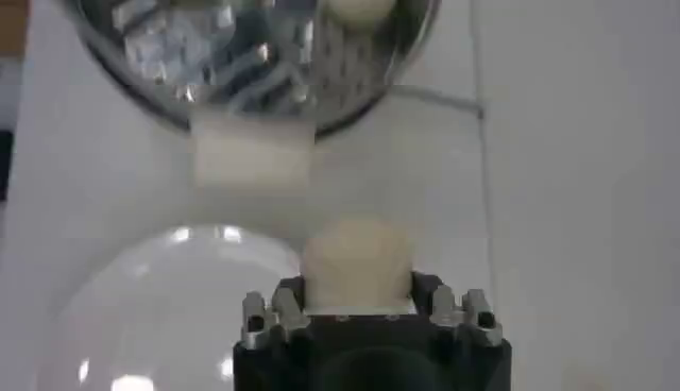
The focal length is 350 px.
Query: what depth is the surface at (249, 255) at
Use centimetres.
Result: 40 centimetres
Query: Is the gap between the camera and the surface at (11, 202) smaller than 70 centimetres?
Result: Yes
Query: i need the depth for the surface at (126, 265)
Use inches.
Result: 14 inches
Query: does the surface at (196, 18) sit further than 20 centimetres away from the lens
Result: Yes
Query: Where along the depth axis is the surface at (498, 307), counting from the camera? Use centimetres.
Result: 49 centimetres
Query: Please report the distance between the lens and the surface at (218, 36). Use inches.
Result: 12 inches
